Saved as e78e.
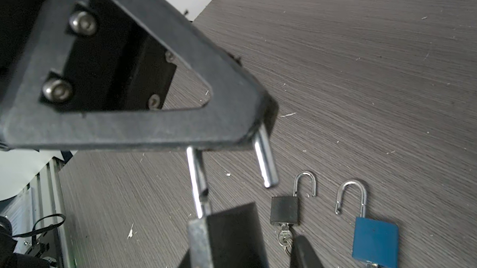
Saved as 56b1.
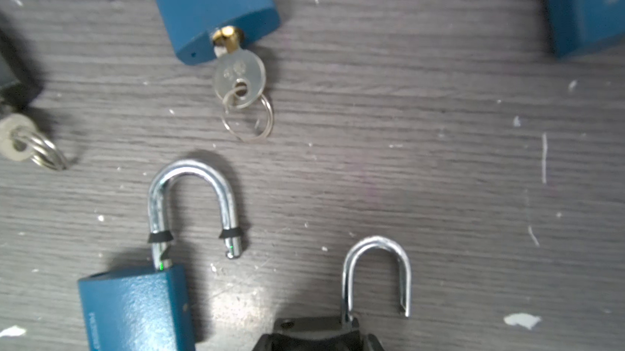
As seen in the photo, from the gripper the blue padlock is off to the left.
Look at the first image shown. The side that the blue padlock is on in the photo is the right.
